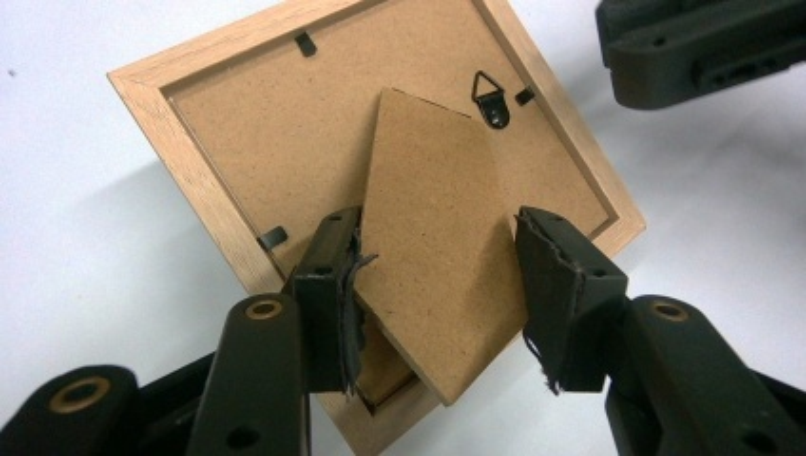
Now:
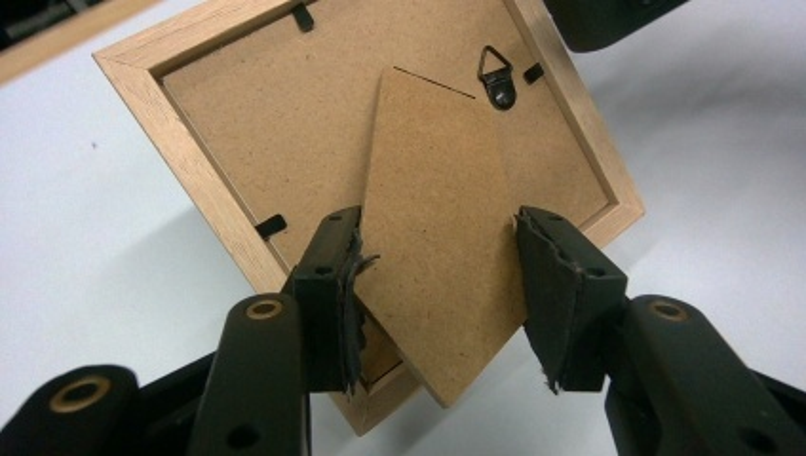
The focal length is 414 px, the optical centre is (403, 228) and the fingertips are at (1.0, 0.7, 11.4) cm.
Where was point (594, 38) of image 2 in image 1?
[648, 100]
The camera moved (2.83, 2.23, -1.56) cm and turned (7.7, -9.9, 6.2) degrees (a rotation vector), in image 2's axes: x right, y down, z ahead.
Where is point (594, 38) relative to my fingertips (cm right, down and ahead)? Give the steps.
Match in image 1: (648, 100)
Lens distortion: small
With the camera's turn undone = (648, 100) rotated by (-7.7, 9.9, -6.2) degrees = (730, 115)
Shift in x = 730 - 594 = 136 px
Pixels from centre = 730 - 403 = 327 px
Depth = (focal length × move right - pixels from centre × move ahead) / shift = (414 × 2.83 - 327 × (-1.56)) / 136 = (1171.62 - (-510.12)) / 136 = 1681.74 / 136 = 12.4 cm
Right of the camera = (x - centre x) × depth / focal length = (594 - 403) × 12.4 / 414 = 5.7 cm
Down from the camera = (y - centre y) × depth / focal length = (38 - 228) × 12.4 / 414 = -5.7 cm
From the fingertips = (right, down, depth) - fingertips = (5.7, -5.7, 12.4) - (1.0, 0.7, 11.4) = (4.7, -6.4, 1.0) cm
Between the fingers? no
